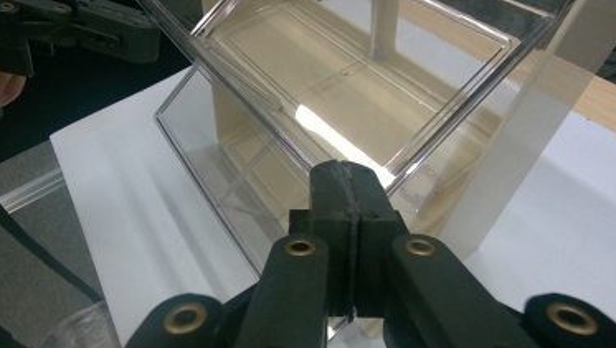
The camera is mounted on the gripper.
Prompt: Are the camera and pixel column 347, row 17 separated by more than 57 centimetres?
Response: No.

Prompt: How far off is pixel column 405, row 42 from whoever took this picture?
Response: 24.7 centimetres.

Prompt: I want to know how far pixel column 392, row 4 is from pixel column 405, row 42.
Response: approx 2.7 centimetres

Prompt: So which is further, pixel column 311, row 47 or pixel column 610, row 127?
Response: The more distant is pixel column 610, row 127.

